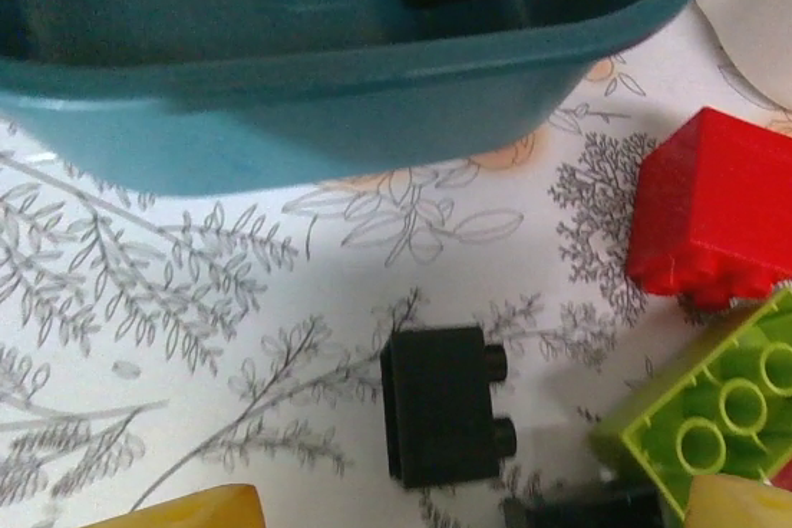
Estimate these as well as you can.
After rotating the image a quarter turn to the left, would the black brick near [442, 403] sit below or above the red brick near [718, 205]?
below
If every pixel's x were replaced by width minus x, which side would the red brick near [718, 205] land on, right or left?
left
In a mirror-image copy of this picture, where would the lime brick near [725, 411] be relative to the black brick near [442, 403]: left or right?
left
To tow the lime brick near [725, 411] toward the nearer side edge of the picture, do you pull it right?
yes
